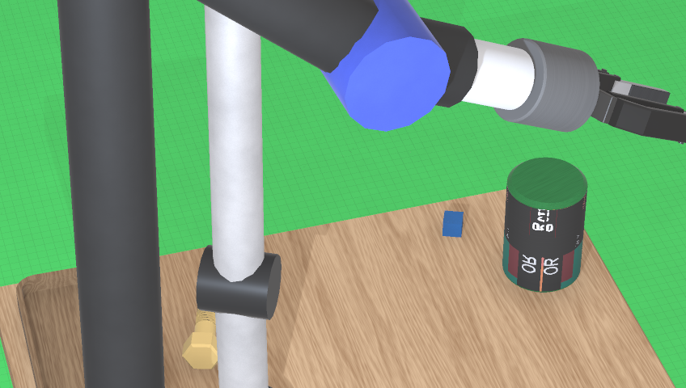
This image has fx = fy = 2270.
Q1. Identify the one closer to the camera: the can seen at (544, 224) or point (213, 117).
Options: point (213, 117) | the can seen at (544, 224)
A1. point (213, 117)

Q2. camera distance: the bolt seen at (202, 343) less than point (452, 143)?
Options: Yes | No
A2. Yes

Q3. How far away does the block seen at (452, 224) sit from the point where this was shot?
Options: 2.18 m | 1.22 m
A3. 2.18 m

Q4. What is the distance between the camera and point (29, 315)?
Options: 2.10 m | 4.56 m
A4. 2.10 m

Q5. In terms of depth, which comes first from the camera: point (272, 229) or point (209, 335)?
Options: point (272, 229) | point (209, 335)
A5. point (209, 335)

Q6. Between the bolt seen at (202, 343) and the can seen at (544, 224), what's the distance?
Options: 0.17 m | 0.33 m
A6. 0.33 m

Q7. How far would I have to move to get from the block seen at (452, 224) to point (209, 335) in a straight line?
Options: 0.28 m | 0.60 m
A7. 0.28 m

